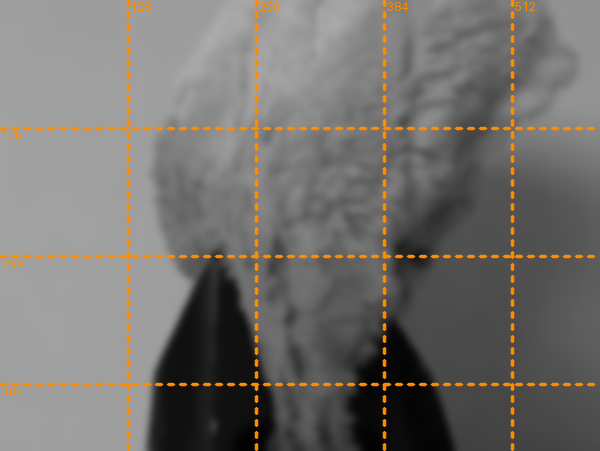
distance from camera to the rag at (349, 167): 8.6 centimetres
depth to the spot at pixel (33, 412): 25.5 centimetres
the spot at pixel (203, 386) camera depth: 8.5 centimetres
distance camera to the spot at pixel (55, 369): 26.1 centimetres
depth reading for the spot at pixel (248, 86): 10.1 centimetres
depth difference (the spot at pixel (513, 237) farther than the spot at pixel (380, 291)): 14.3 centimetres
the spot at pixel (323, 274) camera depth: 8.3 centimetres
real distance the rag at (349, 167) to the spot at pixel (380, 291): 1.7 centimetres
